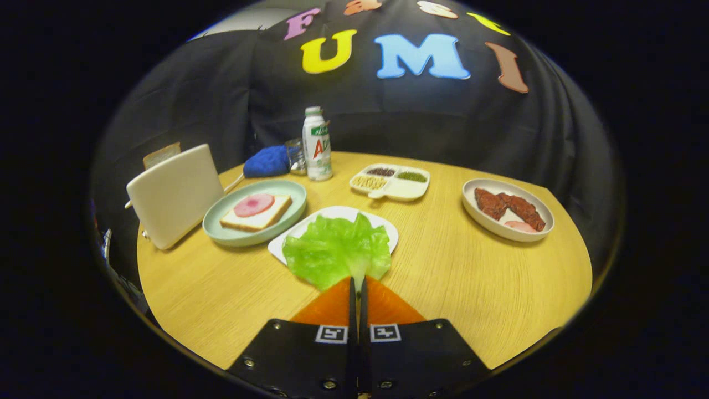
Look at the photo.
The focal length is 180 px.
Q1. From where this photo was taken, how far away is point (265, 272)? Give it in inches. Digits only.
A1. 7.7

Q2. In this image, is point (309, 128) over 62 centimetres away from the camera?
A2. nope

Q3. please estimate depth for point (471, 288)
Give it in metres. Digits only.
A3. 0.158

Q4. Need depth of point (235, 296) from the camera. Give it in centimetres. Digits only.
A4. 15.3

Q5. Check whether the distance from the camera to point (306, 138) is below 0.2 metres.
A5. nope

